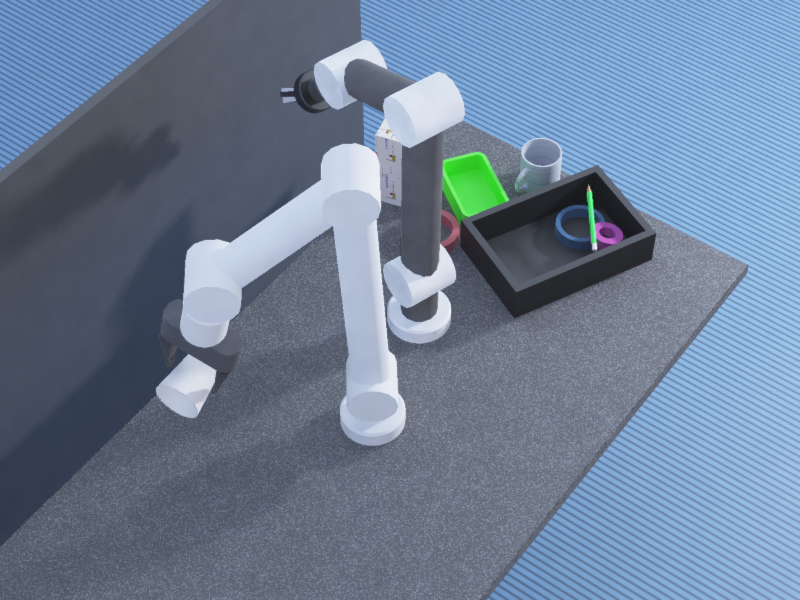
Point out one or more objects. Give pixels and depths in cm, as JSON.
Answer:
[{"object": "tray", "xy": [471, 185], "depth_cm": 331.7}]

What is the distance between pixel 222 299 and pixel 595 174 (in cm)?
98.6

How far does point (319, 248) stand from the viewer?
3218mm

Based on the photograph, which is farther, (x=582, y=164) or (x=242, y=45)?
(x=582, y=164)

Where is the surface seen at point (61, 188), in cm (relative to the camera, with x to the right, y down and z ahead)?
(-57.0, -18.8, 286.8)

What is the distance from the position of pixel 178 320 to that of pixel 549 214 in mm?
877

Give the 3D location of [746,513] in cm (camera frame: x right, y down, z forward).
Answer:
(75.6, 46.6, 371.6)

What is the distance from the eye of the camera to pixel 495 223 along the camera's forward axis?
3199 millimetres

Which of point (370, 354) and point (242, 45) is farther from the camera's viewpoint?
point (242, 45)

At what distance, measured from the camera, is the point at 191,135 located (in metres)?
3.127

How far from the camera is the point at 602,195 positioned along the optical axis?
10.669 feet

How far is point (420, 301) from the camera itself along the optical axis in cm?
299.0

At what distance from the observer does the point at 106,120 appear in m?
2.884

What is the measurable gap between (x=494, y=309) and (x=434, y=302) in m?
0.140

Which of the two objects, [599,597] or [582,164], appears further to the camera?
[582,164]

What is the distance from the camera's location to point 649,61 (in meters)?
4.646

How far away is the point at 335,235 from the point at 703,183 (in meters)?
1.994

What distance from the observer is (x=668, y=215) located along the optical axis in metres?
4.281
